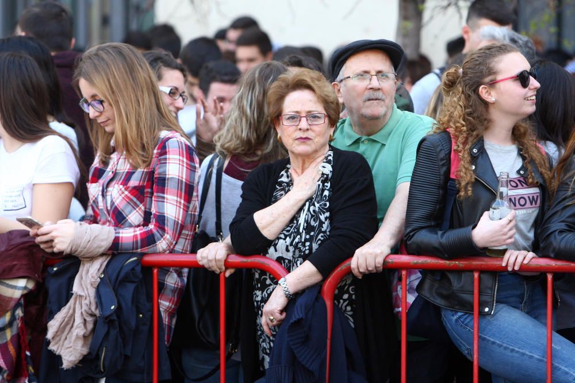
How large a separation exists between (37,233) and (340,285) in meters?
1.54

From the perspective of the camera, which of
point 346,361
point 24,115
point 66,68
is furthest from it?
point 66,68

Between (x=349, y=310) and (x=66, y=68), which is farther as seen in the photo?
(x=66, y=68)

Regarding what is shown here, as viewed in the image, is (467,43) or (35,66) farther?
(467,43)

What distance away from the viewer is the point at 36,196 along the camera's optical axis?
854 centimetres

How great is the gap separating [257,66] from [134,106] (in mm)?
1099

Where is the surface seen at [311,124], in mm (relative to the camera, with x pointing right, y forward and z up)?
(114, 7828, 318)

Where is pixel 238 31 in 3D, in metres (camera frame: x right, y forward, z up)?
(-0.54, 18.17, 1.77)

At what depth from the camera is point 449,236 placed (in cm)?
719

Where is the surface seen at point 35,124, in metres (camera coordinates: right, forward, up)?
(-1.37, 8.96, 0.37)

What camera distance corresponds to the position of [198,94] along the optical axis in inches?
443

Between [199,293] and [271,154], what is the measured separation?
939 millimetres

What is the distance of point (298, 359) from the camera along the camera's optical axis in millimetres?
7113

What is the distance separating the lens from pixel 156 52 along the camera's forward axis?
1109 cm

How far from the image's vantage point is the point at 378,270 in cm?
734

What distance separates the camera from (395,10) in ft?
74.5

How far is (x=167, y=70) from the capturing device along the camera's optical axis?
10820mm

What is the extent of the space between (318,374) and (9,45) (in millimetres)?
3973

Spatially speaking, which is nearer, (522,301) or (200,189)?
(522,301)

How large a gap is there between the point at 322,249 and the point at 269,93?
3.26ft

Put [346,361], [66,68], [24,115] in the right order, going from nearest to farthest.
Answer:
[346,361]
[24,115]
[66,68]

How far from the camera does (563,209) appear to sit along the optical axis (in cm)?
729

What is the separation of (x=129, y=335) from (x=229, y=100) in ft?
15.0
